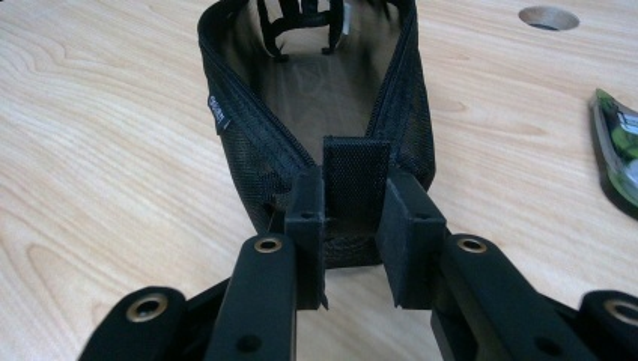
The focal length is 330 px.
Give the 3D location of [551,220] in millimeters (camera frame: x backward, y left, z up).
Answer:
(-167, -120, -21)

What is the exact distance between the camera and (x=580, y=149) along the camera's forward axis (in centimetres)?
19.6

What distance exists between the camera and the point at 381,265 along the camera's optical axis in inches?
6.15

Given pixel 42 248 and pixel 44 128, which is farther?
pixel 44 128

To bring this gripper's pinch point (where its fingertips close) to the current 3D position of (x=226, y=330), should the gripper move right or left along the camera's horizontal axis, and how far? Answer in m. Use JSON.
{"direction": "left", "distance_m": 0.023}

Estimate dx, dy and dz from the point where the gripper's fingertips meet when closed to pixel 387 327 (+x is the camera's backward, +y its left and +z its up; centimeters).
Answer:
(-2.6, -2.1, -5.6)

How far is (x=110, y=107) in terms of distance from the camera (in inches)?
9.65

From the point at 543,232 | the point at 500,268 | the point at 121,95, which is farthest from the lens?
the point at 121,95

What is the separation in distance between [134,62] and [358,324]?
0.284 metres

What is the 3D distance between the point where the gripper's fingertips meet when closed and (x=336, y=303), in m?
0.059

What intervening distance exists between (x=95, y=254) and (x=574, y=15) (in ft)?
1.383

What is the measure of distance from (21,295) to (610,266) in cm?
27.6

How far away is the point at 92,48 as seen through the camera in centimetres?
30.5

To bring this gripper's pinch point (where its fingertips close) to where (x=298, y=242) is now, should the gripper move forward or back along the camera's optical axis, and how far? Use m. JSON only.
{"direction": "back", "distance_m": 0.038}

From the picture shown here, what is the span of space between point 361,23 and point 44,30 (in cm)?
33.1

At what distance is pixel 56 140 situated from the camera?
22.4 centimetres

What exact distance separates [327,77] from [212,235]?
0.148 m

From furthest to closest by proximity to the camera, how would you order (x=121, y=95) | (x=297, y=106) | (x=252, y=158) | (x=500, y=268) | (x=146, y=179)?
(x=121, y=95) → (x=297, y=106) → (x=146, y=179) → (x=252, y=158) → (x=500, y=268)

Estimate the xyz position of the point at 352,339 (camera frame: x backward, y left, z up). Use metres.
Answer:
(-0.137, -0.014, -0.067)

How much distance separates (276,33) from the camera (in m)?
0.258

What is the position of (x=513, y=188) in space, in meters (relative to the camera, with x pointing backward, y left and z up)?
(-0.181, -0.108, -0.005)

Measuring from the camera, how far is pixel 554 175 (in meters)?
0.185

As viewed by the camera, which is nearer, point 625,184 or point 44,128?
point 625,184

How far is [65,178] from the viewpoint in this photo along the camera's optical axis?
0.662 feet

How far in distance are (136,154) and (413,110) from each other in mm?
177

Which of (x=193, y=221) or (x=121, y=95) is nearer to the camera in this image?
(x=193, y=221)

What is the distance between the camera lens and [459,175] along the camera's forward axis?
189mm
